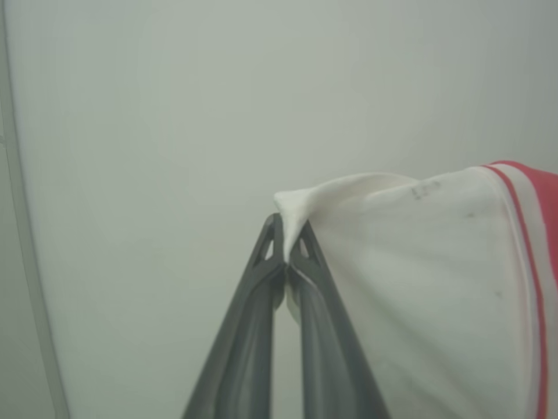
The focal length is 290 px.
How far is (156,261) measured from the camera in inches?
24.51

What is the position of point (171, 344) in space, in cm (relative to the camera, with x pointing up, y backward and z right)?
(-28.4, -61.6, -22.5)

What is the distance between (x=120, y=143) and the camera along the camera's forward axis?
54.4cm

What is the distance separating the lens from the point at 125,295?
640 millimetres

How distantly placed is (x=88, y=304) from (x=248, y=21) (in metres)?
0.676

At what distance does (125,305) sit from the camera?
2.092 feet

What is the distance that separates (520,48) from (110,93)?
0.724 m

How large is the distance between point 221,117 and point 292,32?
19.8 cm

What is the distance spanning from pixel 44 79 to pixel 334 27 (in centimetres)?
56.5

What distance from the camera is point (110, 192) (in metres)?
0.562

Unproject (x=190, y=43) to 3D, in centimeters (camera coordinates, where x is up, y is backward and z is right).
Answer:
(30.7, -52.5, -16.4)

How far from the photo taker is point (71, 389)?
630 mm

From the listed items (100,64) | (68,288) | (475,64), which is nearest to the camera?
(475,64)

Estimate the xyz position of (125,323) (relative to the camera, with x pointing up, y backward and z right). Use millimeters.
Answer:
(-245, -634, -330)

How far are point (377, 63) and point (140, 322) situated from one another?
695 mm

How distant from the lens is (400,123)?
1.503ft

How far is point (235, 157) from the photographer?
50.6 cm

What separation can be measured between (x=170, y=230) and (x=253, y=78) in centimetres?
34.0

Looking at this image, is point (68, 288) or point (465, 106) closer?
point (465, 106)

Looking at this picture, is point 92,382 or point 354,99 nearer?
point 354,99

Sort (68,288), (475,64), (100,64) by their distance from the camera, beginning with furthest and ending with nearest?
(68,288), (100,64), (475,64)

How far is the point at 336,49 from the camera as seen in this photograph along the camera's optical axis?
0.480 m

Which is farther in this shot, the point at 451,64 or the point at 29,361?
the point at 29,361
